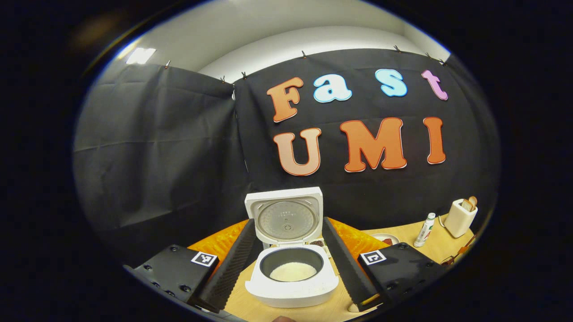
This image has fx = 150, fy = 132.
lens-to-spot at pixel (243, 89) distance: 1094 millimetres
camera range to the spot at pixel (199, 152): 737 millimetres
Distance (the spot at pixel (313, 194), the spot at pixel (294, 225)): 156 millimetres
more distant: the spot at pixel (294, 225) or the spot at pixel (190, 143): the spot at pixel (190, 143)
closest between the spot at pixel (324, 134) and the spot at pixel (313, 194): the spot at pixel (313, 194)
